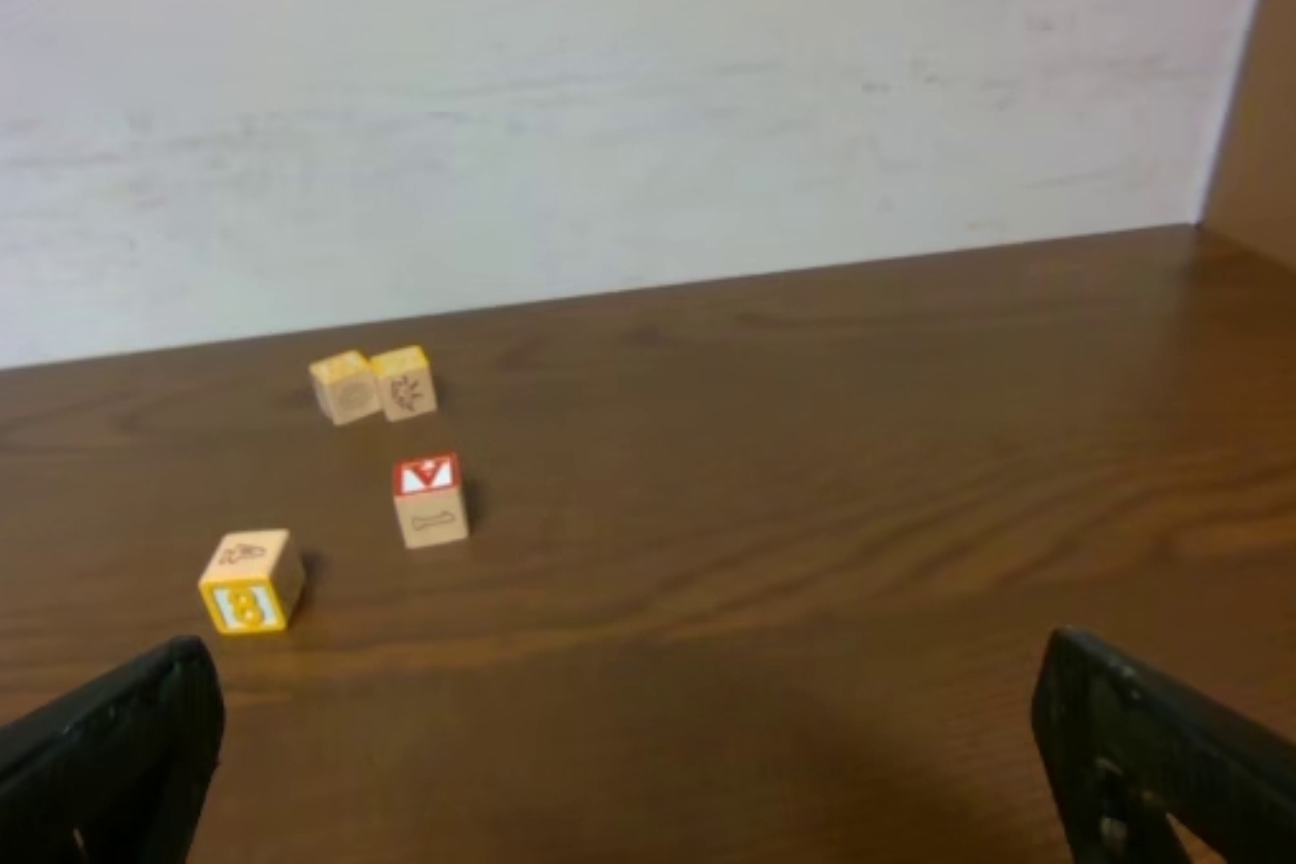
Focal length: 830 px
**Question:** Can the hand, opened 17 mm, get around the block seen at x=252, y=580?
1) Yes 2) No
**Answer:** 2

